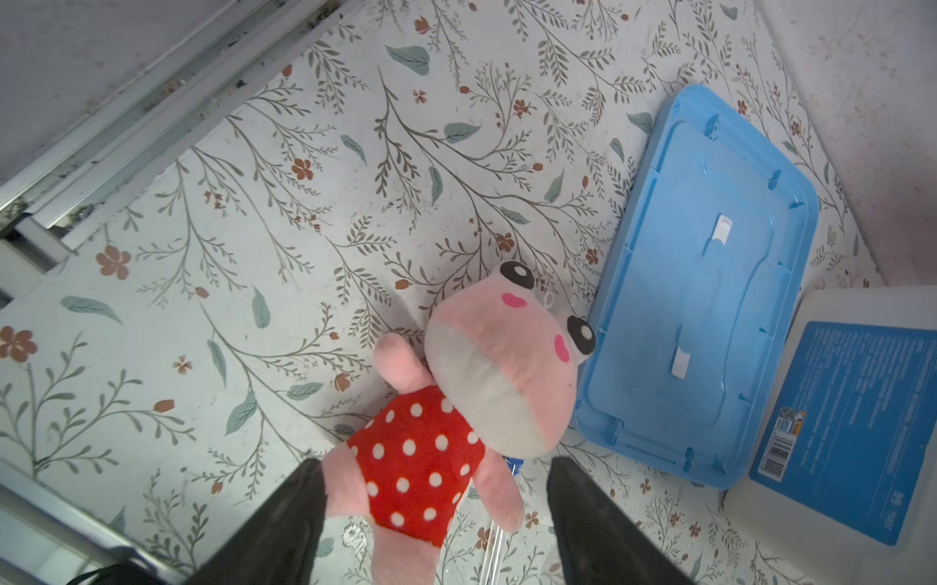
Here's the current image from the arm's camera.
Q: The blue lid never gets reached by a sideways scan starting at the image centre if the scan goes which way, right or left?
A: left
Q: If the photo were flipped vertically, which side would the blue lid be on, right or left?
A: right
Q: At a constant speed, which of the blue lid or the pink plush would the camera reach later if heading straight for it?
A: the blue lid
